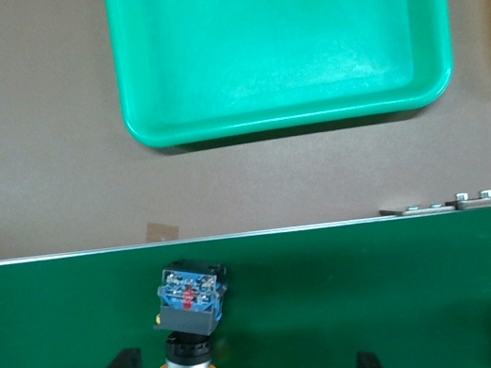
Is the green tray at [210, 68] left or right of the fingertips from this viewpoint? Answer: left
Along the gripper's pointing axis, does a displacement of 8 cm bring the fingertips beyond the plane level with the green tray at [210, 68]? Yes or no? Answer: no
